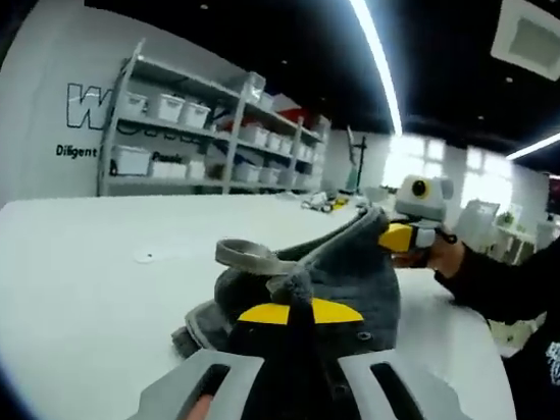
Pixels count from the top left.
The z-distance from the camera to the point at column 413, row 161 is 16.6ft.
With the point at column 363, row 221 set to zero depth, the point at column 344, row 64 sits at 8.6ft.
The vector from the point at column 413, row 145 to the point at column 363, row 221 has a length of 20.7ft.
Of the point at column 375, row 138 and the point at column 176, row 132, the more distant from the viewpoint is the point at column 375, row 138.
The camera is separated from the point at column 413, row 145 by 16.5ft.
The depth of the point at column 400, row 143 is 17.1ft.
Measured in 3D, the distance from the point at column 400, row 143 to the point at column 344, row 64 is 11.2ft.
